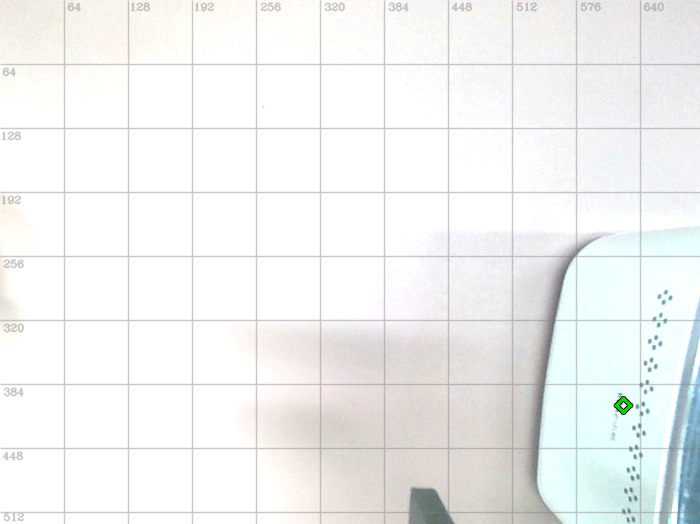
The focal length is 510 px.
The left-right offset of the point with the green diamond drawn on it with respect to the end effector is 216 millimeters right.
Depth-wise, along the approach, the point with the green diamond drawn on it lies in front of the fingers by 149 millimeters.
